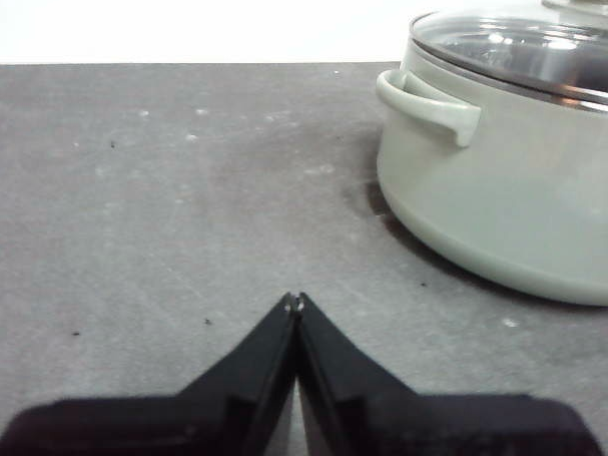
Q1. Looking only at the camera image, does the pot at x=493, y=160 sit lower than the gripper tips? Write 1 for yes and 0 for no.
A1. 0.

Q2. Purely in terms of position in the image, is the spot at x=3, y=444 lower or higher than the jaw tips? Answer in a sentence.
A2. In the image, the spot at x=3, y=444 appears lower than the jaw tips.

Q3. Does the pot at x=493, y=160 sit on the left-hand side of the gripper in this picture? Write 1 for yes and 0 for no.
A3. 0

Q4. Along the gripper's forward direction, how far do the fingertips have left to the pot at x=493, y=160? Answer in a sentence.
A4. Measured along the approach axis, the fingertips are short of the pot at x=493, y=160 by 0.136 m.

